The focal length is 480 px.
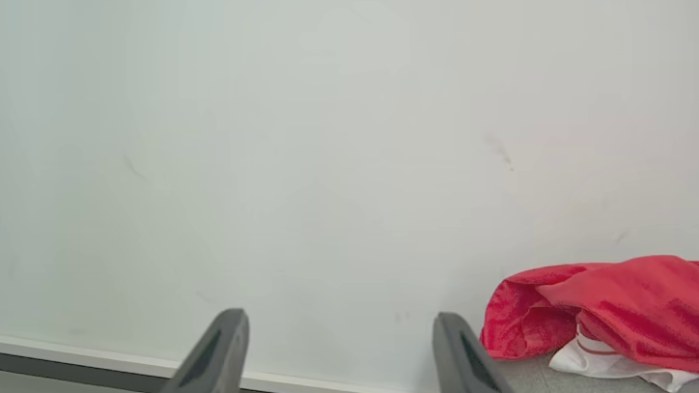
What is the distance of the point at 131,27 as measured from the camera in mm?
530

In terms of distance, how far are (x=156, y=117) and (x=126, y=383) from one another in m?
0.427

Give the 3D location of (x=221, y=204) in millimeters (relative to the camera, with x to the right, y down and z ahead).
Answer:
(-159, 10, 585)

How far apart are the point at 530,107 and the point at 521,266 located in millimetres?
184

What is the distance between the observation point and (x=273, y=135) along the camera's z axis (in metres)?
0.550

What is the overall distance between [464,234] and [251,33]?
31.9 centimetres

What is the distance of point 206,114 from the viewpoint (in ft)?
1.807

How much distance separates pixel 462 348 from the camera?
89mm

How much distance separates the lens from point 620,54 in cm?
48.6

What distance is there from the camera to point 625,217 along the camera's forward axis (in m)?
0.536

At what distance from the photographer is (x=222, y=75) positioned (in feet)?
1.756

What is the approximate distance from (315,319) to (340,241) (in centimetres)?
12.3

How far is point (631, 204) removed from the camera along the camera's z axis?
0.530m

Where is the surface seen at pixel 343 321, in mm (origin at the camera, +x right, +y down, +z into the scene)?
(-10, 168, 622)

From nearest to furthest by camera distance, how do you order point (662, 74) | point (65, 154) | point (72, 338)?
1. point (662, 74)
2. point (65, 154)
3. point (72, 338)

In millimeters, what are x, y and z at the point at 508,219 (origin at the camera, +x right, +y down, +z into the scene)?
(183, 27, 551)

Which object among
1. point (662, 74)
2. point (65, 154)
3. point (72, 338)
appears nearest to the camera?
point (662, 74)

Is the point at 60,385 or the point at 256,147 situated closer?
the point at 256,147

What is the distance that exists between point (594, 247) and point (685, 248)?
0.102 metres

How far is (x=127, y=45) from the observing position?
0.536m

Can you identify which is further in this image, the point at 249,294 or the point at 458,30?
the point at 249,294

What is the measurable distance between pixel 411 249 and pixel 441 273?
0.165 ft
